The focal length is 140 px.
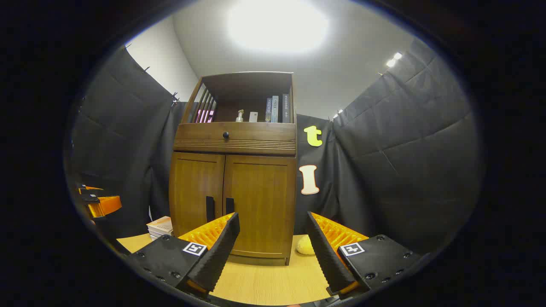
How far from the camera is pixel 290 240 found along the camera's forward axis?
457 millimetres

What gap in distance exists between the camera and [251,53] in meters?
1.268

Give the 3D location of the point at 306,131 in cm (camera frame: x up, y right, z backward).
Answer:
(32.0, 36.6, -147.7)

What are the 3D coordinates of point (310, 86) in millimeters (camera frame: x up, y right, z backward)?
(1225, 565, -1814)

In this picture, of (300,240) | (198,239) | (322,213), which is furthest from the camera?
(322,213)

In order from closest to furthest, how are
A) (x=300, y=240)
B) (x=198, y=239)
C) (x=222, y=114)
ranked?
1. (x=198, y=239)
2. (x=300, y=240)
3. (x=222, y=114)

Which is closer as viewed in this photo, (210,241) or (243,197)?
(210,241)

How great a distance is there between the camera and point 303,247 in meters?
0.583

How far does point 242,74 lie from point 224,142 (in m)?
0.530

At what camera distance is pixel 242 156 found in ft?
1.715

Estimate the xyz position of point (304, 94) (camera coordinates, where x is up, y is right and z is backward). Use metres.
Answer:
(0.984, 0.427, -1.729)

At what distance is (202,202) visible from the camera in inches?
18.56

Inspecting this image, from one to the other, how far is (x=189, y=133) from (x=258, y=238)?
59.1 centimetres

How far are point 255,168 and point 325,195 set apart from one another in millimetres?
1028

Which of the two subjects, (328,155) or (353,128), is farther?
(328,155)

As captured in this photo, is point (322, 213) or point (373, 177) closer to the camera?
point (373, 177)

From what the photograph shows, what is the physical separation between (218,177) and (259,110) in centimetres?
63.3

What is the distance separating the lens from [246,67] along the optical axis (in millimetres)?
1505

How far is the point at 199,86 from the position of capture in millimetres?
661

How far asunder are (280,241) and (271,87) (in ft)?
3.125

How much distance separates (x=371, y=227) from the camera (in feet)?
2.134

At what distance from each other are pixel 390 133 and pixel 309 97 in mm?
1390

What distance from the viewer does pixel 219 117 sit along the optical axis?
0.942 metres
